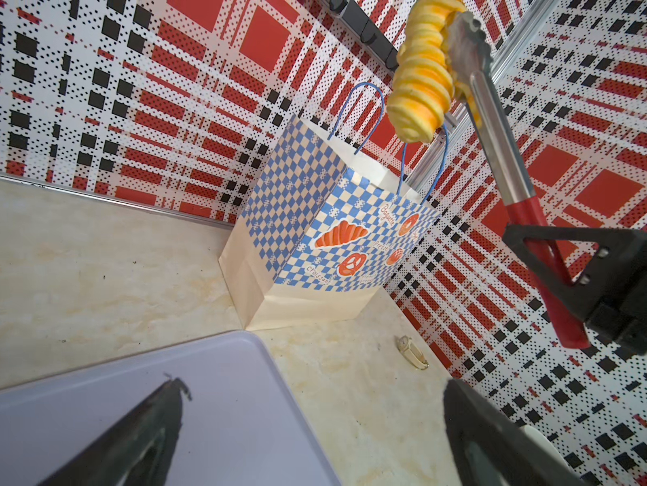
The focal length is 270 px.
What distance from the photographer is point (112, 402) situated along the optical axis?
0.836 ft

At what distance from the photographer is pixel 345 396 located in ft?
1.404

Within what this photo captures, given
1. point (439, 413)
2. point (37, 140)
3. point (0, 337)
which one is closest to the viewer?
point (0, 337)

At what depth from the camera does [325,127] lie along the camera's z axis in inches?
24.84

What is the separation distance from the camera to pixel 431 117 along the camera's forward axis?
0.889ft

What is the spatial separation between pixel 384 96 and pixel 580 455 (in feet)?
2.585

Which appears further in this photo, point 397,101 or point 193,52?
point 193,52

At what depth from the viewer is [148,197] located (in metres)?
0.541

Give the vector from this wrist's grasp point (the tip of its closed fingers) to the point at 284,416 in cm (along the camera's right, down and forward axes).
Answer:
(-4.5, 15.3, 24.9)

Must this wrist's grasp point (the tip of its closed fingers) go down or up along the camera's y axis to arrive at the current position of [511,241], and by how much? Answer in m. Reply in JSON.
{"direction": "up", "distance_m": 0.052}

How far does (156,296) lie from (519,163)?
0.444 meters

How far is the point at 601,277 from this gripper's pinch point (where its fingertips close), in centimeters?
22.9

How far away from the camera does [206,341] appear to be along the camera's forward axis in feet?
1.149

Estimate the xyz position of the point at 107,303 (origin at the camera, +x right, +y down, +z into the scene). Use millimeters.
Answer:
(-265, 69, 326)

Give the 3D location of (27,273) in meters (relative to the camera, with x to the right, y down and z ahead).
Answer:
(-0.338, 0.033, 0.299)

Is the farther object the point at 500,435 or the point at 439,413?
the point at 439,413

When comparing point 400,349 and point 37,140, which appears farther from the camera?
point 400,349

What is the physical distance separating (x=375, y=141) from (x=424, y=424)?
589 mm

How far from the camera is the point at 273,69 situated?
50.1 centimetres

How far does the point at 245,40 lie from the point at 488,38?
0.595 metres

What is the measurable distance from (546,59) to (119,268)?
98.0cm

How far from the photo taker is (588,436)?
0.541 metres

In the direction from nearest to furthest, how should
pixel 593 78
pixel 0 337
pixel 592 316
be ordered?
pixel 592 316
pixel 0 337
pixel 593 78

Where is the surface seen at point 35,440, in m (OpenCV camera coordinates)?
(-0.229, 0.147, 0.210)

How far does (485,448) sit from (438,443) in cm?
48.9

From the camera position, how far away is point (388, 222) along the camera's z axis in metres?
0.394

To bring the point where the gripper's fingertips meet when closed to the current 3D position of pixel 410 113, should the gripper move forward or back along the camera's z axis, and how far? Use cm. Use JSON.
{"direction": "forward", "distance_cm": 17.5}
